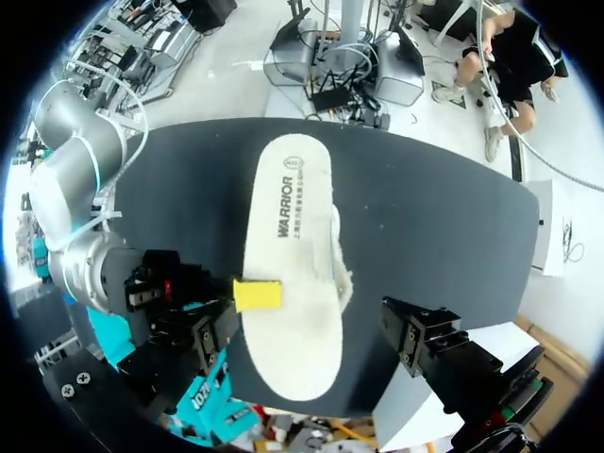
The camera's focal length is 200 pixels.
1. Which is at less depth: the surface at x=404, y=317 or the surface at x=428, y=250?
The surface at x=404, y=317.
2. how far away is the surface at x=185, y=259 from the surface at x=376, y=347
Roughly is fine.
Approx. 42 cm.
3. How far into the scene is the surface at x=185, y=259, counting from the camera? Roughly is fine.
Approx. 35 cm.
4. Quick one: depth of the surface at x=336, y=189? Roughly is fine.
Approx. 31 cm.
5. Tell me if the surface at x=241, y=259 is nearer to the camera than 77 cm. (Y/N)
Y.
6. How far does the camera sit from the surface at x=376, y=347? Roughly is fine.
Approx. 33 cm.
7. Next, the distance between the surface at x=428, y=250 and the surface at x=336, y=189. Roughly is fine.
Approx. 20 cm.
